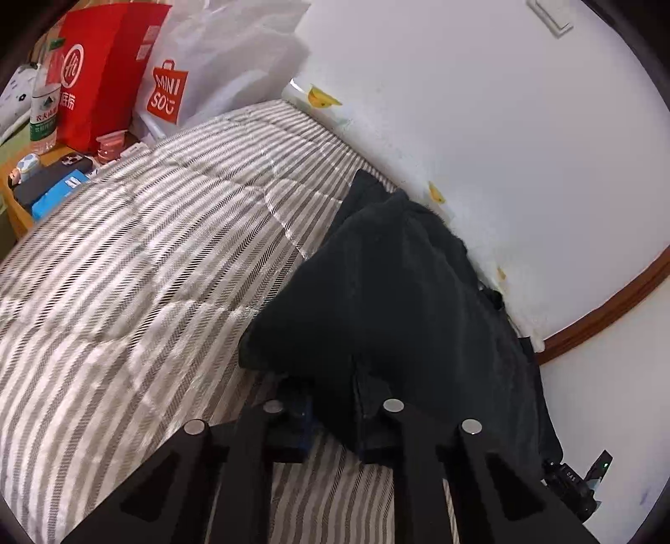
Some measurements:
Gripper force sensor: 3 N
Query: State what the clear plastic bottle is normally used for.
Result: It is used to hold a drink.
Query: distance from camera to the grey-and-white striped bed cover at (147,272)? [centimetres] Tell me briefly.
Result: 10.4 centimeters, roughly.
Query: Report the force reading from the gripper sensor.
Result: 3 N
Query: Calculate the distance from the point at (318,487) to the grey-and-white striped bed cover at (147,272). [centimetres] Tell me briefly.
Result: My estimate is 13.9 centimeters.
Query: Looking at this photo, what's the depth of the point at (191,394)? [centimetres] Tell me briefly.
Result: I'd estimate 9.4 centimeters.
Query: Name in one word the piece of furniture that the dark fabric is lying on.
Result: Bed
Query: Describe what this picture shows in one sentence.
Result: Black gripper jaws are at a piece of dark fabric on a striped bed beside a white wall, with bags, a bottle and small items in the background.
